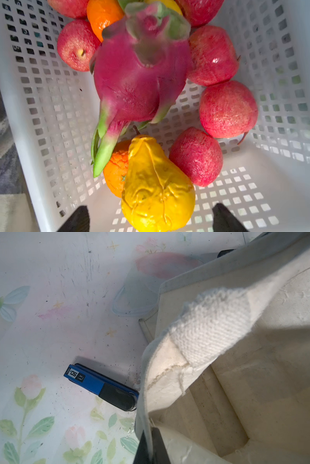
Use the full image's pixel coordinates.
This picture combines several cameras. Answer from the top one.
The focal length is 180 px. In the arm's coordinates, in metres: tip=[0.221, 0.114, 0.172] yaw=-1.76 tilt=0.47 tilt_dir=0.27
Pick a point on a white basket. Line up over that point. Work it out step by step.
White basket: at (302, 207)
Going straight down, the gripper lands at: (163, 168)
Error right in the picture ≈ 0.114 m
Error up in the picture ≈ -0.027 m
Picture right, in the arm's axes = (cos(yaw), sin(yaw)) = (cos(-1.76), sin(-1.76)) = (-0.188, -0.982)
Picture up, in the arm's axes = (-sin(yaw), cos(yaw)) = (0.982, -0.188)
Move = error right * picture right + error up * picture up = 0.114 * (-0.188, -0.982) + (-0.027) * (0.982, -0.188) = (-0.048, -0.107) m
New position = tip + move = (0.221, 0.114) + (-0.048, -0.107) = (0.173, 0.007) m
Length of the move = sqrt((-0.048)^2 + (-0.107)^2) = 0.117 m
Lined up already (within 0.02 m)? 0.117 >= 0.02, so no
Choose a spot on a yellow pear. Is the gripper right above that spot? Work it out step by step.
Yellow pear: at (153, 187)
Going straight down, the gripper lands at: (163, 168)
Error right in the picture ≈ -0.006 m
Error up in the picture ≈ -0.011 m
Picture right, in the arm's axes = (cos(yaw), sin(yaw)) = (cos(-1.76), sin(-1.76)) = (-0.188, -0.982)
Picture up, in the arm's axes = (-sin(yaw), cos(yaw)) = (0.982, -0.188)
Move = error right * picture right + error up * picture up = -0.006 * (-0.188, -0.982) + (-0.011) * (0.982, -0.188) = (-0.010, 0.008) m
New position = tip + move = (0.221, 0.114) + (-0.010, 0.008) = (0.211, 0.122) m
Length of the move = sqrt((-0.010)^2 + 0.008^2) = 0.013 m
Lined up (within 0.02 m)? 0.013 < 0.02, so yes
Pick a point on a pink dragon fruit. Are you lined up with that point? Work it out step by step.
Pink dragon fruit: at (140, 77)
Going straight down, the gripper lands at: (163, 168)
Error right in the picture ≈ -0.015 m
Error up in the picture ≈ 0.073 m
Picture right, in the arm's axes = (cos(yaw), sin(yaw)) = (cos(-1.76), sin(-1.76)) = (-0.188, -0.982)
Picture up, in the arm's axes = (-sin(yaw), cos(yaw)) = (0.982, -0.188)
Move = error right * picture right + error up * picture up = -0.015 * (-0.188, -0.982) + 0.073 * (0.982, -0.188) = (0.075, 0.001) m
New position = tip + move = (0.221, 0.114) + (0.075, 0.001) = (0.296, 0.115) m
Length of the move = sqrt(0.075^2 + 0.001^2) = 0.075 m
Lined up (within 0.02 m)? 0.075 >= 0.02, so no
